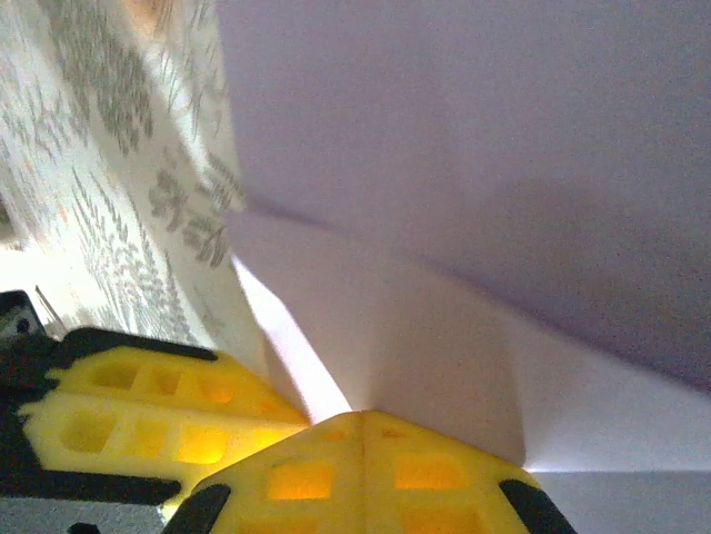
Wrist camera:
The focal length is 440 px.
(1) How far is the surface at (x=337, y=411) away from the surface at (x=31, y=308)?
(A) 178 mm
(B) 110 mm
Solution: B
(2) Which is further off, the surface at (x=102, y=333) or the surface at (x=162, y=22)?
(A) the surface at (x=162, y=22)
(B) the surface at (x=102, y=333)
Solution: B
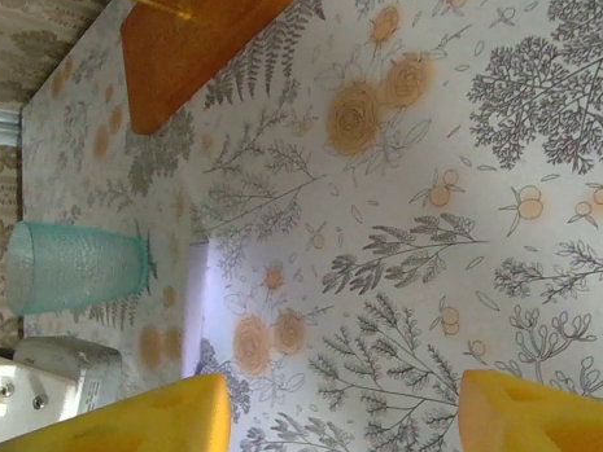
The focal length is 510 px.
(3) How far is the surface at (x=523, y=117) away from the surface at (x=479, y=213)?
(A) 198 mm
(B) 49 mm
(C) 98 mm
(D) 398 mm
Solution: B
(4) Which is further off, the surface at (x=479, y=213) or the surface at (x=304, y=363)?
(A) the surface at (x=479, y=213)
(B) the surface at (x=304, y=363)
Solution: B
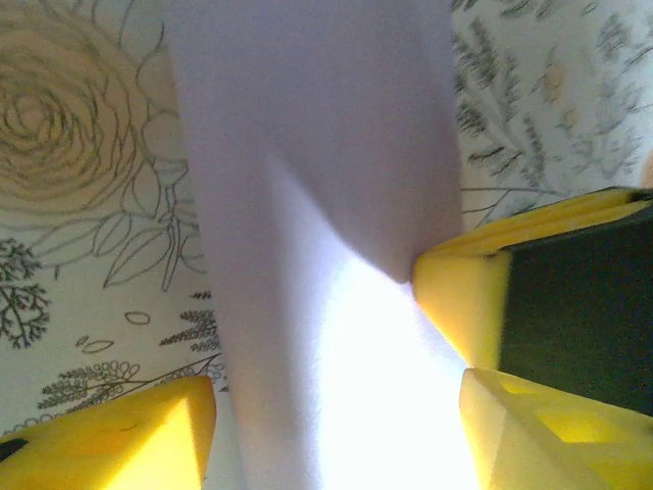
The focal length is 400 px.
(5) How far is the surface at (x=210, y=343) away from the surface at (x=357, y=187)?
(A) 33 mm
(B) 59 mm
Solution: B
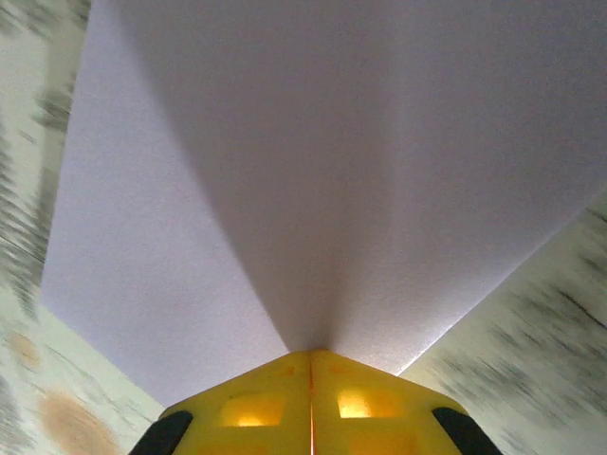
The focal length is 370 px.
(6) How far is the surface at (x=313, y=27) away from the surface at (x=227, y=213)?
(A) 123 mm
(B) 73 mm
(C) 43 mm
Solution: C
